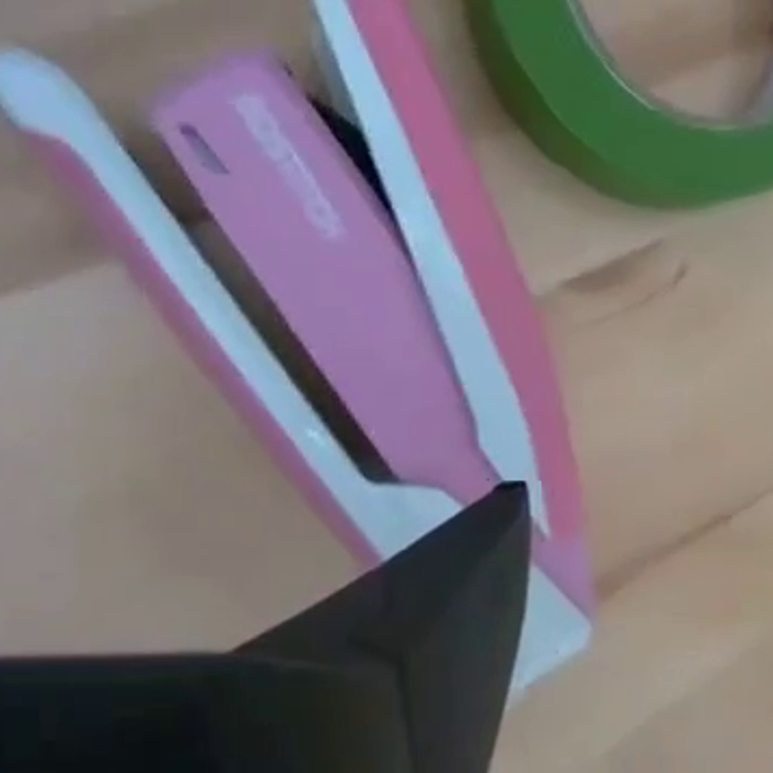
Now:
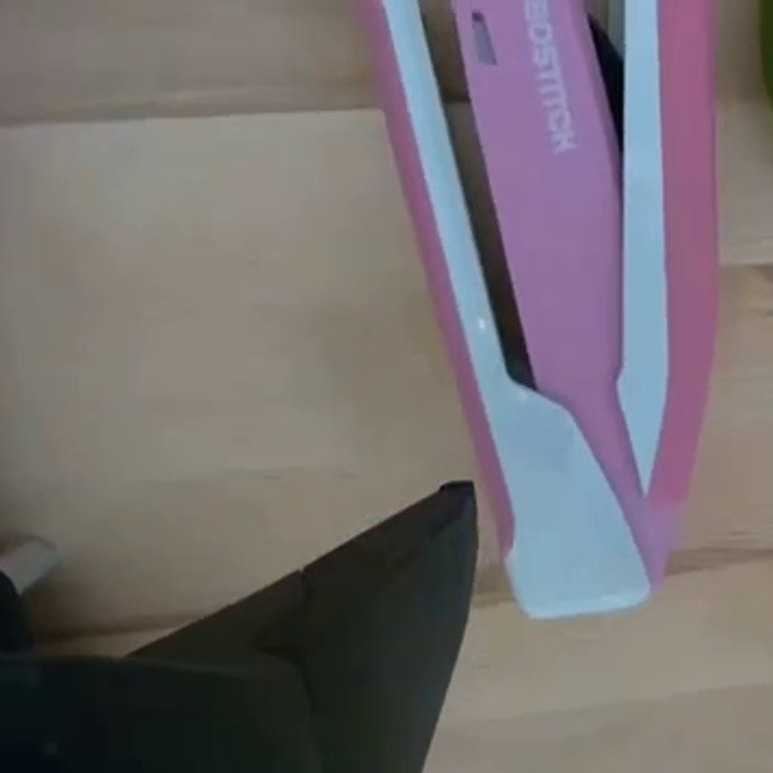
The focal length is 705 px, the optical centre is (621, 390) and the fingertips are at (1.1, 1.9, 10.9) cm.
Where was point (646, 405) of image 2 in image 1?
[515, 456]
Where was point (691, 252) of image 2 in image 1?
[503, 292]
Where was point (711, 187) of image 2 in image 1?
[496, 223]
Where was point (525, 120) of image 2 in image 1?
[280, 217]
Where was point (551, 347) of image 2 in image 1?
[397, 434]
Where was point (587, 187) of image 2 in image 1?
[373, 263]
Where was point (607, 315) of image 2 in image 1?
[442, 381]
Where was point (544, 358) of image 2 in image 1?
[394, 447]
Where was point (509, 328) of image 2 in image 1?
[347, 430]
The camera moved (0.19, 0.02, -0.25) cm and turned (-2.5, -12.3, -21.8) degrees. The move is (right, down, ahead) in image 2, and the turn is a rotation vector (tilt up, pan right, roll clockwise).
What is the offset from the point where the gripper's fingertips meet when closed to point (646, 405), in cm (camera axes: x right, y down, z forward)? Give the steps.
In image 1: (515, 456)
Lens distortion: small
Without the rotation = (515, 456) rotated by (2.5, 12.3, 21.8) degrees = (653, 410)
Disparity in x = 653 - 646 = 7 px, too small to triangulate
Depth by eye ~ 17.2 cm
Right of the camera = (x - centre x) * depth / focal length = (646 - 621) * 17.2 / 705 = 0.6 cm
Down from the camera = (y - centre y) * depth / focal length = (405 - 390) * 17.2 / 705 = 0.4 cm
From the fingertips = (right, down, depth) - fingertips = (0.6, 0.4, 17.2) - (1.1, 1.9, 10.9) = (-0.5, -1.5, 6.3) cm
Between the fingers? no
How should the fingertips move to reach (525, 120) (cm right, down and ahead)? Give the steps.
In image 1: (280, 217)
Lens distortion: small
Without the rotation = (280, 217) rotated by (2.5, 12.3, 21.8) degrees = (532, 115)
Disparity in x = 532 - 525 = 7 px, too small to triangulate
Depth by eye ~ 15.3 cm
Right of the camera = (x - centre x) * depth / focal length = (525 - 621) * 15.3 / 705 = -2.1 cm
Down from the camera = (y - centre y) * depth / focal length = (120 - 390) * 15.3 / 705 = -5.9 cm
From the fingertips = (right, down, depth) - fingertips = (-2.1, -5.9, 15.3) - (1.1, 1.9, 10.9) = (-3.2, -7.8, 4.4) cm
Between the fingers? no
